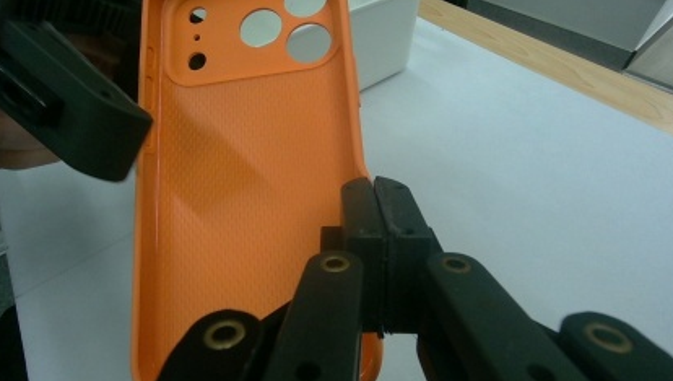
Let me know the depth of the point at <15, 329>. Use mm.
249 millimeters

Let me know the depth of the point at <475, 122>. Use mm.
334 millimeters

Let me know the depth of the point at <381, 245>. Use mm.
69 millimeters

